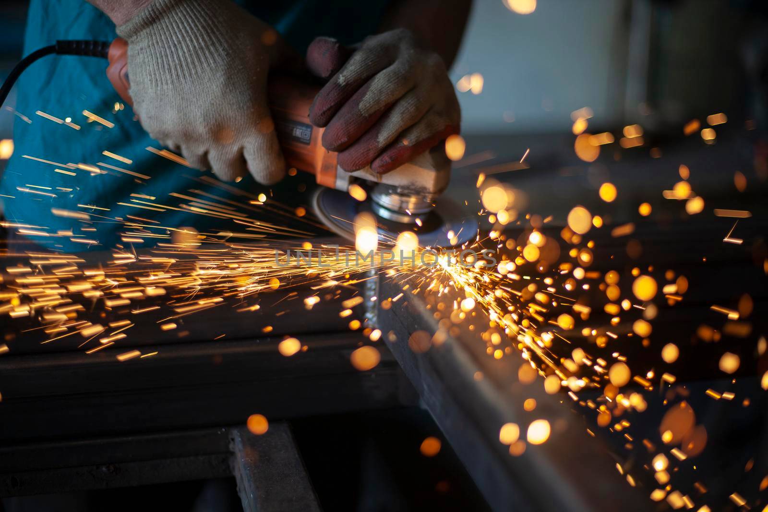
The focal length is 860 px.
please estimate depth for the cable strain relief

approx. 64.4 cm

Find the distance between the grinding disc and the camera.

approx. 64.5 cm

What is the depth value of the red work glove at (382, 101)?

approx. 58.0 cm

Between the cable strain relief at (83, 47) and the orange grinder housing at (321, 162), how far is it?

approx. 19.9 cm

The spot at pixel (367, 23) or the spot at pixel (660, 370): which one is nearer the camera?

the spot at pixel (660, 370)

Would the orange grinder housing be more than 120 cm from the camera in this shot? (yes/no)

no

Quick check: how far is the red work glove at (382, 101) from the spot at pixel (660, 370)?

approx. 28.2 cm

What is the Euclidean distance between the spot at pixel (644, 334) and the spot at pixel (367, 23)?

approx. 35.9 cm

